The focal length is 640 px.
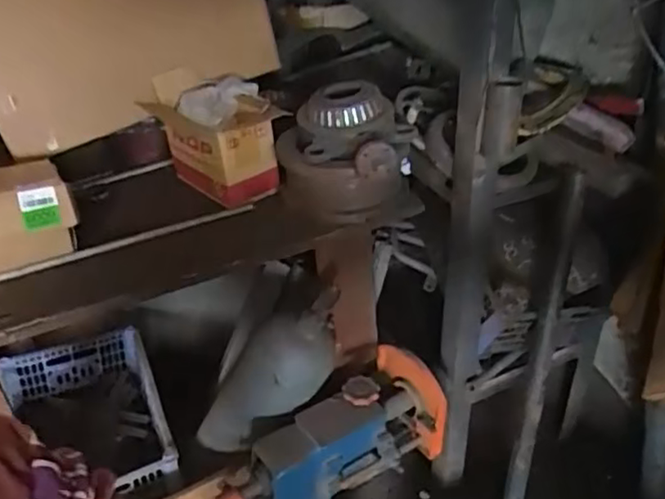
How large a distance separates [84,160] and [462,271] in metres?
0.727

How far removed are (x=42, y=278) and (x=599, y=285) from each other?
1027 mm

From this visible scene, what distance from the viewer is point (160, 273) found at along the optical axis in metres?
0.953

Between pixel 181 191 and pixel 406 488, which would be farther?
pixel 406 488

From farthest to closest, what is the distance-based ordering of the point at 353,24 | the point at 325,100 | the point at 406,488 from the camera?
the point at 353,24
the point at 406,488
the point at 325,100

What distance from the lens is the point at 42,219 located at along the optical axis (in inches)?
36.44

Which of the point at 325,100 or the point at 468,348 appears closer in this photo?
the point at 325,100

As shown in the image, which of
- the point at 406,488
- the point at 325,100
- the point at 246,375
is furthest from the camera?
the point at 406,488

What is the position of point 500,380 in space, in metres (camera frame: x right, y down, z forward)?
(0.338, 0.265, 1.302)

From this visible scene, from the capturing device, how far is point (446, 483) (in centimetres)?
142.7

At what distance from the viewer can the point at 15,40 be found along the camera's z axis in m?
1.085

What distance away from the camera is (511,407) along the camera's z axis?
1.374m

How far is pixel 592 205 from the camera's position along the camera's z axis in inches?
44.21

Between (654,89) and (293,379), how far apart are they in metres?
0.819

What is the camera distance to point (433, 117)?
4.057 feet

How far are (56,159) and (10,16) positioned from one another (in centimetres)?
23.9

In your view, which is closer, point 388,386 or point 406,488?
point 388,386

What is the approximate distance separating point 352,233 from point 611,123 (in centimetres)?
56.2

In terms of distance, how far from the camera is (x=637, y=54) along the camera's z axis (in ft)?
4.068

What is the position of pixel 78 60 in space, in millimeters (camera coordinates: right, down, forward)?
(-436, -325, 1108)

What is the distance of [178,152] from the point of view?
3.744 feet

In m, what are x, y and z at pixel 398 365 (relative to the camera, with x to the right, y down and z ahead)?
(0.127, 0.221, 1.234)

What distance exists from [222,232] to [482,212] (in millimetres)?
440
